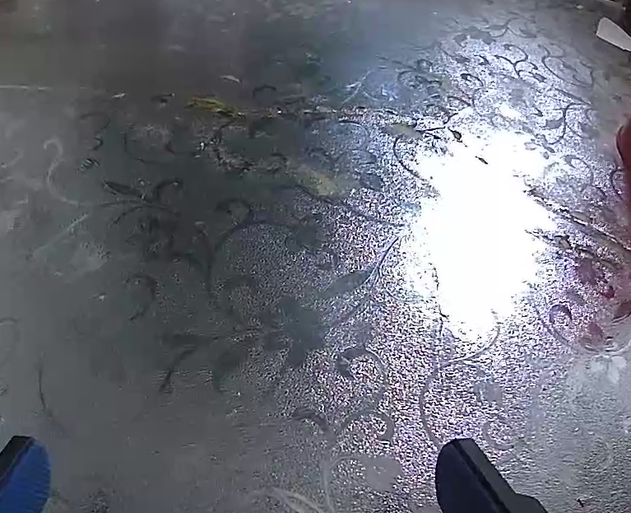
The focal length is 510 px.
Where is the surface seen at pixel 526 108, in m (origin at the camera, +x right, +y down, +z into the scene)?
(0.124, -0.086, 0.268)

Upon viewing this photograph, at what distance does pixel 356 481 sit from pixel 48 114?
22.2 centimetres

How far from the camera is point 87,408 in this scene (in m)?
0.142

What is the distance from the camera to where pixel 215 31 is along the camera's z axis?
284 mm

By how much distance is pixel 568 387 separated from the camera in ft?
0.540

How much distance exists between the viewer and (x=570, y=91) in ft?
0.956

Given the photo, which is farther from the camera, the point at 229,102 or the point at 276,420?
the point at 229,102

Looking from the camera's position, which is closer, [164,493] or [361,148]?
[164,493]

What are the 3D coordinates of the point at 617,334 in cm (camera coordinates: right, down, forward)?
(12.6, 2.9, 18.1)

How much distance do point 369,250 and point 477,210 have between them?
0.056 meters

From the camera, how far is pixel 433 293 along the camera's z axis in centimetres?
18.2

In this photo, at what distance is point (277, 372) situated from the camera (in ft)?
0.516

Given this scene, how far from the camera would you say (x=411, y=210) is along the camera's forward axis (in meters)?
0.206

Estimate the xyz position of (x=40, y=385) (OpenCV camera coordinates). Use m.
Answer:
(-0.089, 0.042, 0.144)

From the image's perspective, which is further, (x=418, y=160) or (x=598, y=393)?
(x=418, y=160)

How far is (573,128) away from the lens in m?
0.264

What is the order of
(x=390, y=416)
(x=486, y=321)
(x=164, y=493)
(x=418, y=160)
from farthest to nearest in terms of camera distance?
(x=418, y=160) > (x=486, y=321) > (x=390, y=416) > (x=164, y=493)

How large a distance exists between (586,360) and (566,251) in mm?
52

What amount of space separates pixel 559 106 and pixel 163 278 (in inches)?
9.91

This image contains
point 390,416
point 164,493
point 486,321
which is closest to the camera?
point 164,493

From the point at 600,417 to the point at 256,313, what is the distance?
5.21 inches

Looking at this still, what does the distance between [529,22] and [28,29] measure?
1.230 ft

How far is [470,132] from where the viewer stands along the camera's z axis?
24.4 centimetres
